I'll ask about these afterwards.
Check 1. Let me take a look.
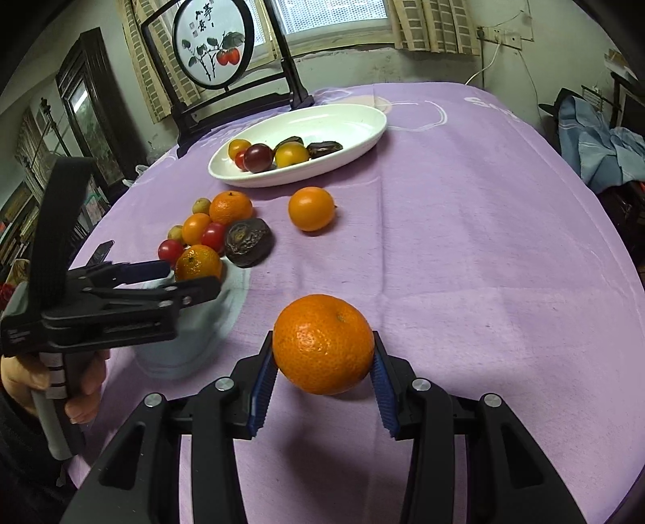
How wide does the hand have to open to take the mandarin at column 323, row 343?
4.2 centimetres

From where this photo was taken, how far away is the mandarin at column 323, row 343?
9.1 centimetres

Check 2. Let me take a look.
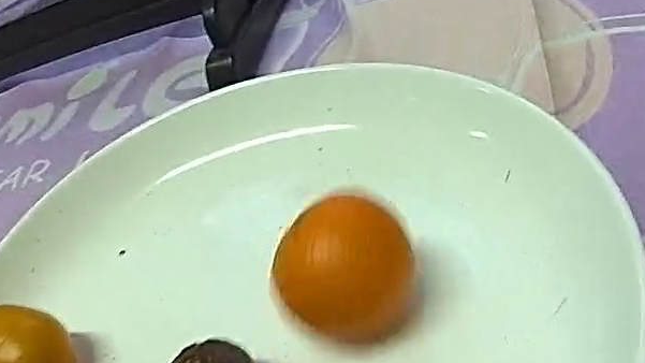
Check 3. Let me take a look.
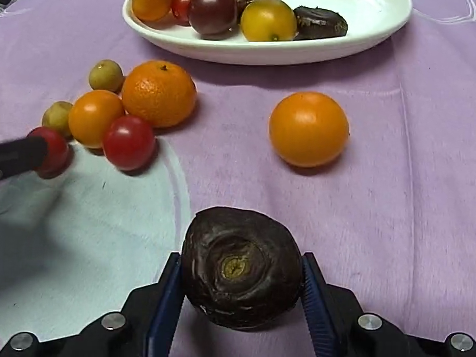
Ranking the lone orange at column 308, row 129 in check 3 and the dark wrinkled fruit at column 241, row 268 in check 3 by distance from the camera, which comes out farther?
the lone orange

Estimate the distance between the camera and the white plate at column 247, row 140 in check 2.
28.7 centimetres

